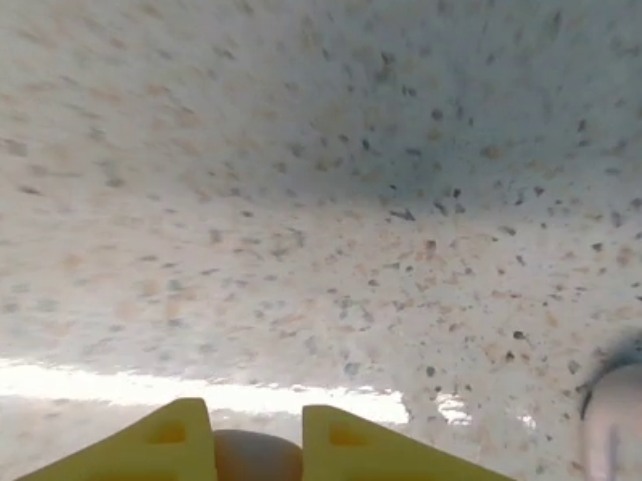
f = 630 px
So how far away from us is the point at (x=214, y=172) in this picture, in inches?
Around 5.5 inches.
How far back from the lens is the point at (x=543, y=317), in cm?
14.6 centimetres or so.
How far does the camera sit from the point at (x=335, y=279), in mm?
Close to 145 millimetres.
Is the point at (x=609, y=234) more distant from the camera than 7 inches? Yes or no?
no
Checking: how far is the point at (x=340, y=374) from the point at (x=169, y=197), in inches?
About 2.3 inches apart.
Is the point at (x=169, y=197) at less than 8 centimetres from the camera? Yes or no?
no
